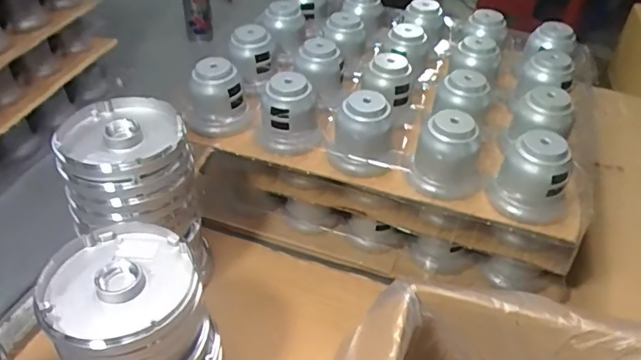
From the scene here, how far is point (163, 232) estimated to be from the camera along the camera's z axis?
51.8 centimetres

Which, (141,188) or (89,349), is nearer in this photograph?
(89,349)

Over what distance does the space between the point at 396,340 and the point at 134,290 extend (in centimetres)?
24.1

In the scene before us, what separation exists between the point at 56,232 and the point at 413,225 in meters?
0.521

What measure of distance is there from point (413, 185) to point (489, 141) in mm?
168

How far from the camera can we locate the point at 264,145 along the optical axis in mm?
687

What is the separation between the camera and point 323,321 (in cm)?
68.0

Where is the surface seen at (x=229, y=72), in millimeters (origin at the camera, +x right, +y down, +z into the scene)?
(-121, -143, 671)

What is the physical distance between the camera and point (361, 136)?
2.046ft

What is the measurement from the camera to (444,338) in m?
0.487

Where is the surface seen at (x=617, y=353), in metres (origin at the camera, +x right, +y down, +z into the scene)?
(0.256, 0.150, 0.437)

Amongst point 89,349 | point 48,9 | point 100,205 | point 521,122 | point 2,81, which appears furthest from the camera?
point 48,9

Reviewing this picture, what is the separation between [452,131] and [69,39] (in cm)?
77.3

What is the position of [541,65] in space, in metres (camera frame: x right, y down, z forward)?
(0.319, -0.165, 0.731)

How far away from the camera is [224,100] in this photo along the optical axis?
0.685 m

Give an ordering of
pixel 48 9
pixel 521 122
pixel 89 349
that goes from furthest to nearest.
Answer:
pixel 48 9 → pixel 521 122 → pixel 89 349

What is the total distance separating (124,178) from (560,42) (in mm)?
675

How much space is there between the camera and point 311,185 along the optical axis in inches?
28.71

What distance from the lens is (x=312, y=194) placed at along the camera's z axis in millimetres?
737

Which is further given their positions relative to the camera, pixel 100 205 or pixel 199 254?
pixel 199 254

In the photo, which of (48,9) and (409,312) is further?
(48,9)

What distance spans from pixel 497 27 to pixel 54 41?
2.498ft

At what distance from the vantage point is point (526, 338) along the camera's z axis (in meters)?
0.459
